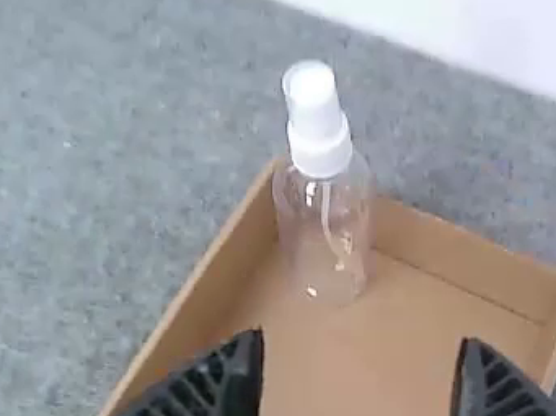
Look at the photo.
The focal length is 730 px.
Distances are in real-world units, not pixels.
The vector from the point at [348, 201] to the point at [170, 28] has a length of 226 mm.
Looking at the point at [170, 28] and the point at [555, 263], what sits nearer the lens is the point at [555, 263].
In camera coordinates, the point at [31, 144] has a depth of 429 mm.
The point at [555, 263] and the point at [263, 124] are 179 mm apart.
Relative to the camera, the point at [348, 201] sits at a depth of 292 mm.
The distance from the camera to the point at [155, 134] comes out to 427 mm.
